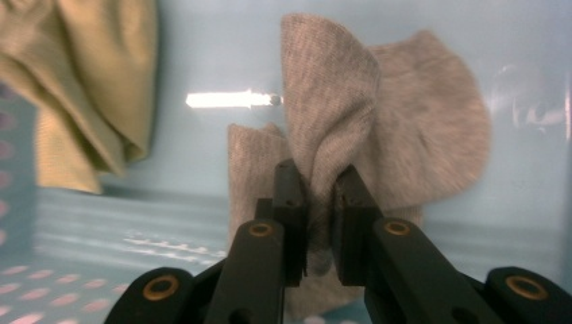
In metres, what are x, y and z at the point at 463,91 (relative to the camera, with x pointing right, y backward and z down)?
(0.068, -0.111, -0.027)

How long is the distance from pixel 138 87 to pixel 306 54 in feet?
0.290

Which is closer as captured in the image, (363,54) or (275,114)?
(363,54)

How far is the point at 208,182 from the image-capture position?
0.153m

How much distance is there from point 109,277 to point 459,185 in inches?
6.71

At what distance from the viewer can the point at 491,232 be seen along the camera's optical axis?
0.129 metres

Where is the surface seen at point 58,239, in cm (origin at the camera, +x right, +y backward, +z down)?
(-13.1, -16.8, 4.5)

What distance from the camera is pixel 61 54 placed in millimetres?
114

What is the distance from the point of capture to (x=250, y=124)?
0.149m

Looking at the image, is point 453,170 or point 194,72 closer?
point 453,170

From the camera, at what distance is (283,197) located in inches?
3.15

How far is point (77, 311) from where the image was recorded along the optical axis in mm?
122

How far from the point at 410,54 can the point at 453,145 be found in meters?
0.040

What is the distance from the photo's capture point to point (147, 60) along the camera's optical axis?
136 mm

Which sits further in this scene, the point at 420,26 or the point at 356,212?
the point at 420,26

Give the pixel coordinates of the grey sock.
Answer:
[377, 115]

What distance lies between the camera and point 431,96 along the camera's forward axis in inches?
4.59

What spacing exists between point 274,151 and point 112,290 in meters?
0.104
